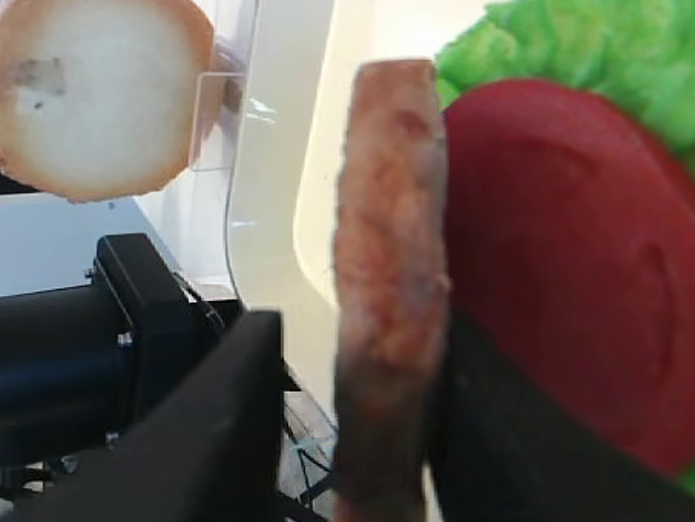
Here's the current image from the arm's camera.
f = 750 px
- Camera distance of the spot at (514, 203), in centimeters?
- Approx. 14.9 centimeters
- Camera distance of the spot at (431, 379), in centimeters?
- Approx. 10.9 centimeters
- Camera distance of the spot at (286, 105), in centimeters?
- Approx. 26.4 centimeters
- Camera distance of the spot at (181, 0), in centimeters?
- Approx. 28.7 centimeters
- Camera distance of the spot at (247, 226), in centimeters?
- Approx. 28.3 centimeters
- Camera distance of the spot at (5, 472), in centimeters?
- Approx. 45.0 centimeters
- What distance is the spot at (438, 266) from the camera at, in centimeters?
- Approx. 10.9 centimeters
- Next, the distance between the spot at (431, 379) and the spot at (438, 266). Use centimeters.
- Approx. 1.6 centimeters
